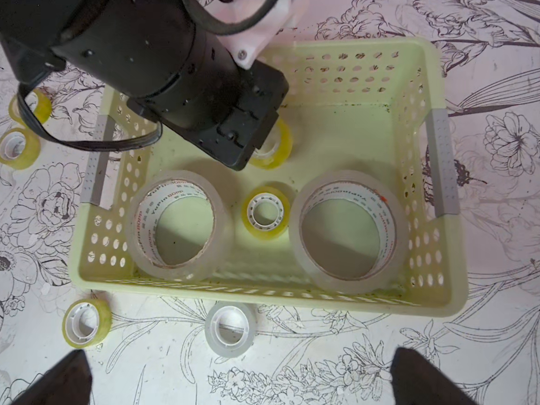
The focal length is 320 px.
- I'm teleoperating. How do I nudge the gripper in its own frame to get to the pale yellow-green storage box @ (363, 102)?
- right by 0.131m, then up by 0.013m, then forward by 0.289m
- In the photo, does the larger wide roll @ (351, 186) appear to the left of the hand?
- nope
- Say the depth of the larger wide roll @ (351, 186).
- 0.288m
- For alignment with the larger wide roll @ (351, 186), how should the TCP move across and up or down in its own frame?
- right by 0.098m, then down by 0.038m
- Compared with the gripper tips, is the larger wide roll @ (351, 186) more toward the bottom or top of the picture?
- top
